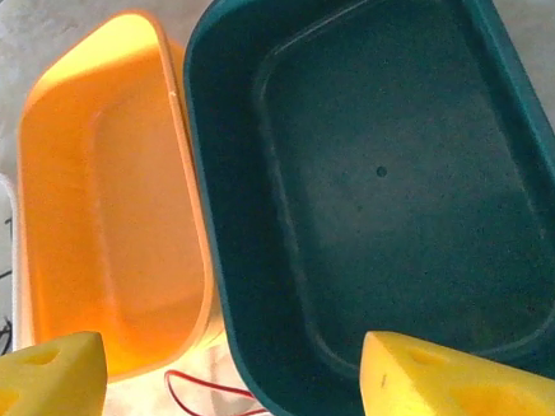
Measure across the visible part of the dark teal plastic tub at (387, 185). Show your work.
True span ≈ 16.3 cm
Edges: (203, 204), (549, 126)
Apparent span = √((549 - 203)² + (204 - 126)²) = 355 px
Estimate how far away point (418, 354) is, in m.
0.080
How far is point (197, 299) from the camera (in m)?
0.341
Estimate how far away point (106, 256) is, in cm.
40.1
